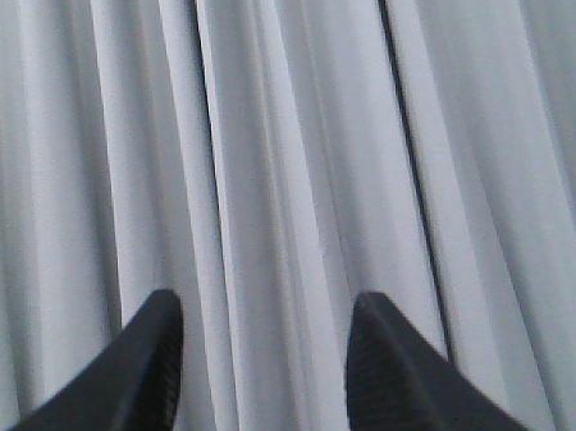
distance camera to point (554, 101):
76.1 centimetres
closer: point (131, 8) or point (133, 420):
point (133, 420)
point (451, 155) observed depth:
73.1 centimetres
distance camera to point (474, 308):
73.5 centimetres
